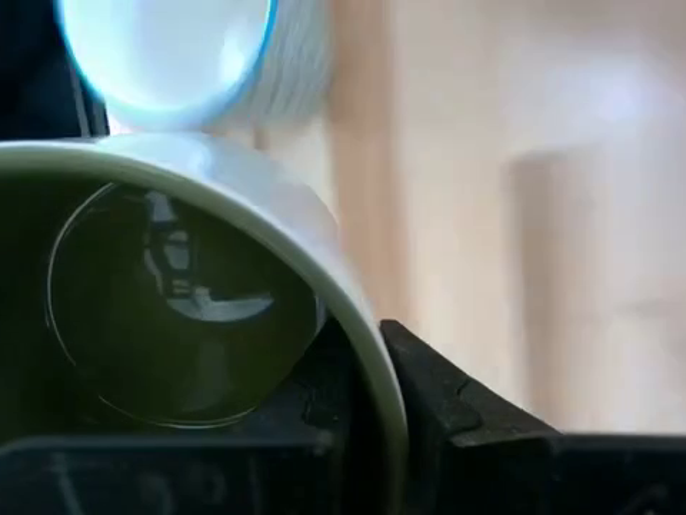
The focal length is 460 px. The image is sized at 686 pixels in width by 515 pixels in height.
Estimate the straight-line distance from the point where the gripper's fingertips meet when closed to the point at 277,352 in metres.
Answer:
0.03

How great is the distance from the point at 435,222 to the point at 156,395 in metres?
0.16

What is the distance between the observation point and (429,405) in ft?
0.22

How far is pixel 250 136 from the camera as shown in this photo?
25.7cm

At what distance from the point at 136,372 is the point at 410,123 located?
174mm

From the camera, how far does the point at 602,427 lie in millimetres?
237

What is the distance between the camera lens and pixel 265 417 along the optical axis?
6.2 centimetres

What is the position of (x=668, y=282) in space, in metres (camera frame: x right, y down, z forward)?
(0.149, 0.012, 0.219)

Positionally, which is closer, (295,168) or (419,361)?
(419,361)

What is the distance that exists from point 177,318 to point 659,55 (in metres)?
0.23

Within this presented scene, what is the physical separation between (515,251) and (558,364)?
0.200 feet

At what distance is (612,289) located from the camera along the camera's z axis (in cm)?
22.5

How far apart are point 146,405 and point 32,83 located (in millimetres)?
506

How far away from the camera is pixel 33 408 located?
0.367 feet

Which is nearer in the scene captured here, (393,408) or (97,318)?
(393,408)

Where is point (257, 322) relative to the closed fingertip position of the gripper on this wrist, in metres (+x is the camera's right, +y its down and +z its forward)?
(-0.029, -0.001, 0.020)

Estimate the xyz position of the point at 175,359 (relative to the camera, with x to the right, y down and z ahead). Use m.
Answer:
(-0.048, 0.029, 0.129)

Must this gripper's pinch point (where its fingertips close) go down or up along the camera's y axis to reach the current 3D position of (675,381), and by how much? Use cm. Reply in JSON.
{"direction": "down", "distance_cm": 3.9}

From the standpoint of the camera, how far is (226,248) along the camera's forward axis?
12.2 centimetres

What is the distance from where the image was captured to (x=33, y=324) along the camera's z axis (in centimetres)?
11.5

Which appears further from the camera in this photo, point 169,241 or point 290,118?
point 290,118

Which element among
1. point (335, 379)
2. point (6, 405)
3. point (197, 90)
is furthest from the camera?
point (197, 90)

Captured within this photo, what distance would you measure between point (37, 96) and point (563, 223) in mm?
533

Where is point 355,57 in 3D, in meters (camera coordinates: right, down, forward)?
(0.006, -0.102, 0.237)

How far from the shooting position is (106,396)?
0.13 m

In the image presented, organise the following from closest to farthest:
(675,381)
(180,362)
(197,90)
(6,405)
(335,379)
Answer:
(335,379) < (6,405) < (180,362) < (197,90) < (675,381)

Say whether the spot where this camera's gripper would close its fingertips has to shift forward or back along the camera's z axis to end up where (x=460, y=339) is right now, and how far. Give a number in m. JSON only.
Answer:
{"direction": "forward", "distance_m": 0.137}
